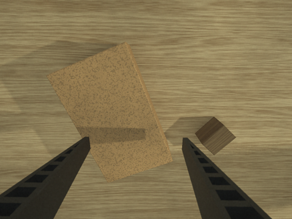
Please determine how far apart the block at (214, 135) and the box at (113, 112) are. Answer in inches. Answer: 4.0in
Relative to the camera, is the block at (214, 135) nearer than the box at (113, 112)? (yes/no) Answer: No
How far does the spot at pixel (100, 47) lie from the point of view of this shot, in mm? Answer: 155mm
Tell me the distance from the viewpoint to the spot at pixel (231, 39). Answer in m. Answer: 0.154m
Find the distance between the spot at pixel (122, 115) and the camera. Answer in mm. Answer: 134mm
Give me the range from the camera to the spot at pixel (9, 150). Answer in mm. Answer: 189mm
